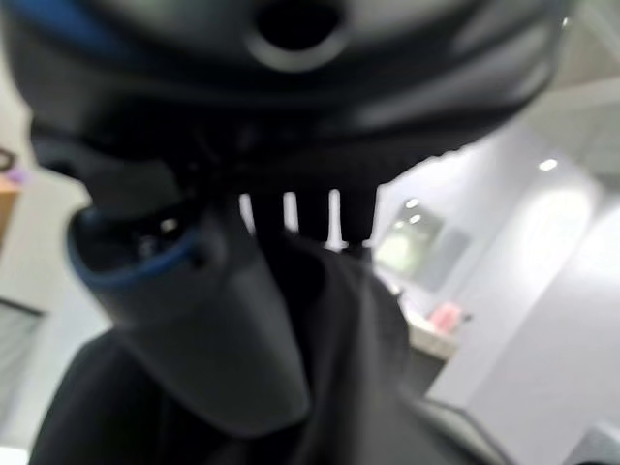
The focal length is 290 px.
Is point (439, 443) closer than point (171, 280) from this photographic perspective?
No

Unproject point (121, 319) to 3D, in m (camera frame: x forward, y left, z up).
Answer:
(0.063, 0.040, -0.016)

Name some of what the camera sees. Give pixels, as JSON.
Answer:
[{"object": "garment", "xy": [374, 387]}]

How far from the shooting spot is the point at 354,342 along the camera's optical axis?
0.291 ft

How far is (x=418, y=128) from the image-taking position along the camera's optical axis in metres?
0.055

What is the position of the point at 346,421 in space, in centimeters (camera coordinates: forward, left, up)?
(7.9, -1.0, -4.8)

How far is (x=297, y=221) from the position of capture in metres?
0.131

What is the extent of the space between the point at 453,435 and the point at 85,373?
12.7 cm

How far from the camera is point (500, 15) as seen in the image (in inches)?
1.70

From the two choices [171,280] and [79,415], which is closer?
[171,280]

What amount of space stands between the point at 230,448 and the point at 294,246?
0.213 ft

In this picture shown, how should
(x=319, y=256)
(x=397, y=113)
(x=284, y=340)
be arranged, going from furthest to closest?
(x=319, y=256) → (x=284, y=340) → (x=397, y=113)

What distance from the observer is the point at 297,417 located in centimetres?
8.1

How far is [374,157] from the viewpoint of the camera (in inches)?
2.43

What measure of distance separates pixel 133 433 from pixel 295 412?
46 mm

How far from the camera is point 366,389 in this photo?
0.084 meters

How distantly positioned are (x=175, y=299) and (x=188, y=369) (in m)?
0.020

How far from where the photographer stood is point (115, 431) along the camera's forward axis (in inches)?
3.16
